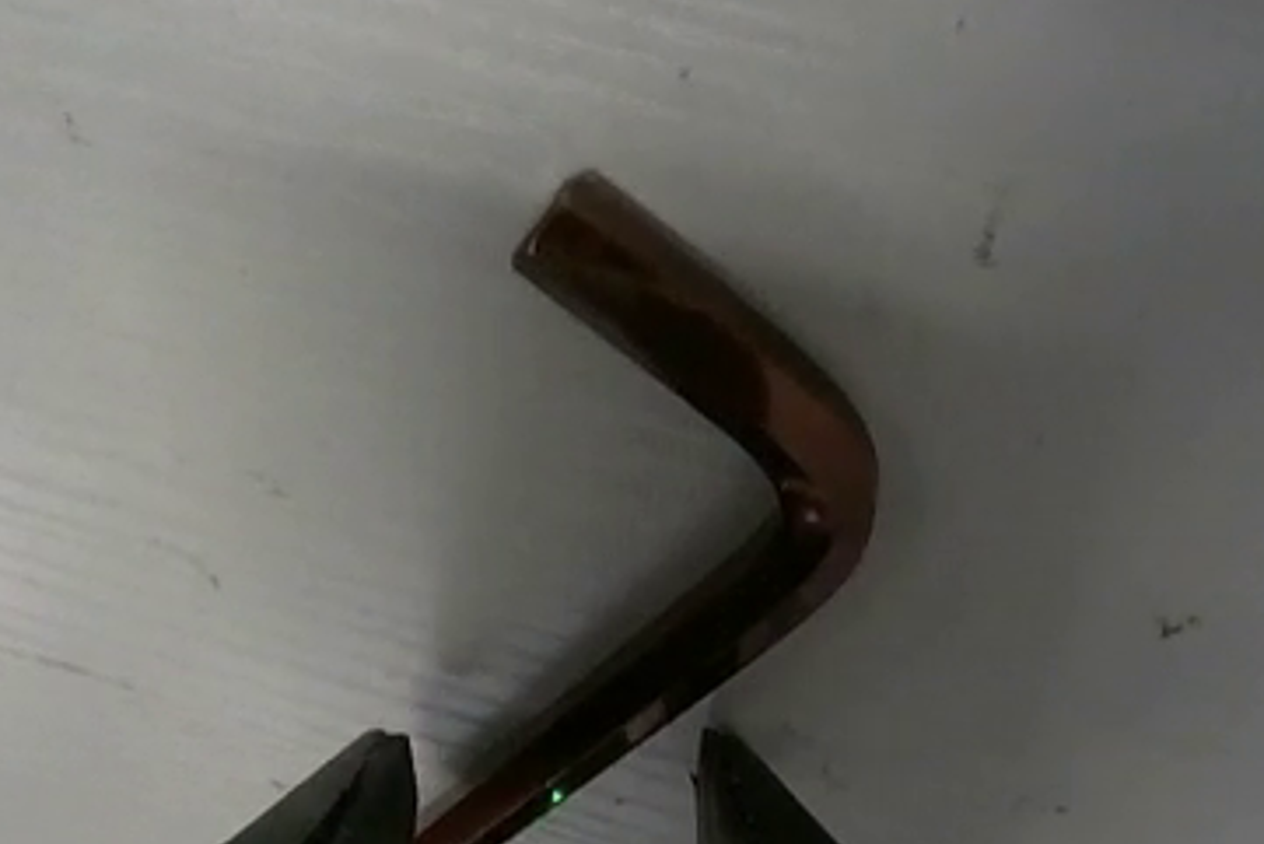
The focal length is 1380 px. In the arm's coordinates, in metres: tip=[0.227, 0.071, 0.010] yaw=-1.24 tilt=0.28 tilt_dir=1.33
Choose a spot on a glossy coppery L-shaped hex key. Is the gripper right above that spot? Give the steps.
Glossy coppery L-shaped hex key: at (596, 250)
Spot straight below the gripper: (552, 765)
Gap right in the picture ≈ 0.005 m
Gap up in the picture ≈ 0.063 m
Picture right, in the arm's axes = (cos(yaw), sin(yaw)) = (cos(-1.24), sin(-1.24)) = (0.325, -0.946)
Picture up, in the arm's axes = (-sin(yaw), cos(yaw)) = (0.946, 0.325)
Move = gap right * picture right + gap up * picture up = 0.005 * (0.325, -0.946) + 0.063 * (0.946, 0.325) = (0.061, 0.016) m
Goal = tip + move = (0.227, 0.071) + (0.061, 0.016) = (0.288, 0.087) m
Length of the move = sqrt(0.061^2 + 0.016^2) = 0.063 m
Lined up (within 0.02 m)? 0.063 >= 0.02, so no
